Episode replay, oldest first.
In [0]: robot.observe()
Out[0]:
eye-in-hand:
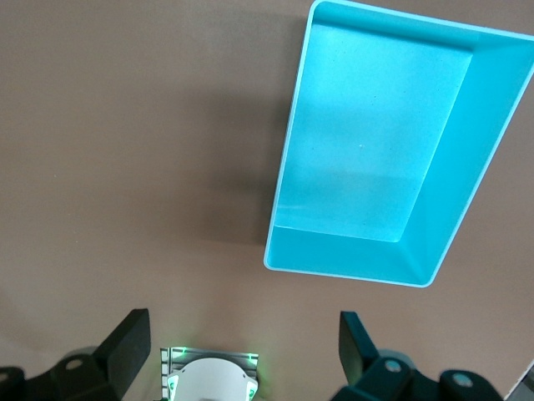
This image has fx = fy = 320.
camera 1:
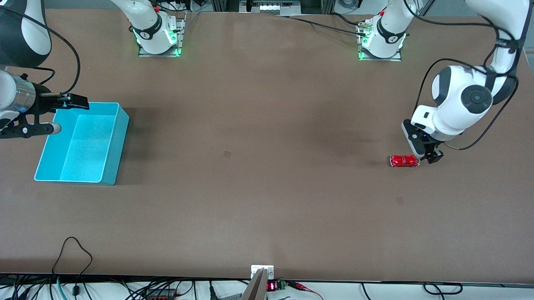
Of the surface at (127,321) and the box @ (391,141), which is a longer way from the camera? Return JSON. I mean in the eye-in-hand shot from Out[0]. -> {"answer": "box @ (391,141)"}
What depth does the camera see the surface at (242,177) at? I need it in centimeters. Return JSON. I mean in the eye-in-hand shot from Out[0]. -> {"answer_cm": 48.4}
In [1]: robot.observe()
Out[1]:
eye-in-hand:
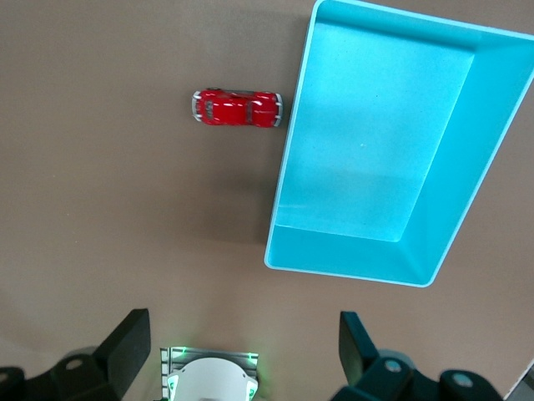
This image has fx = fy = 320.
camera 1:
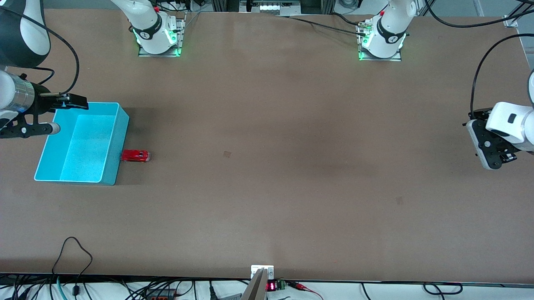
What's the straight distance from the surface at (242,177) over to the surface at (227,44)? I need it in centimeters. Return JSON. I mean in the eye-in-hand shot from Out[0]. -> {"answer_cm": 18.1}
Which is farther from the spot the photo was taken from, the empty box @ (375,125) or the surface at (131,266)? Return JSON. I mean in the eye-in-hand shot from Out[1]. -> {"answer": "surface at (131,266)"}
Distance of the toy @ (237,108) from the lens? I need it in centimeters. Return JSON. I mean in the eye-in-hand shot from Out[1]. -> {"answer_cm": 40.7}
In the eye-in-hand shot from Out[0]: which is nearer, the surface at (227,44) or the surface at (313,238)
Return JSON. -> {"answer": "surface at (227,44)"}
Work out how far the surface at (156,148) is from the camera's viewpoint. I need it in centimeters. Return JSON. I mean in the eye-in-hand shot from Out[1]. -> {"answer_cm": 46.1}
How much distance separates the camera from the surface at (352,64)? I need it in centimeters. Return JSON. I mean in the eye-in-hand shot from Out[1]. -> {"answer_cm": 41.7}
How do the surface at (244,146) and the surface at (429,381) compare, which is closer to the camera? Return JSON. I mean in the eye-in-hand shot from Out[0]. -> {"answer": "surface at (429,381)"}
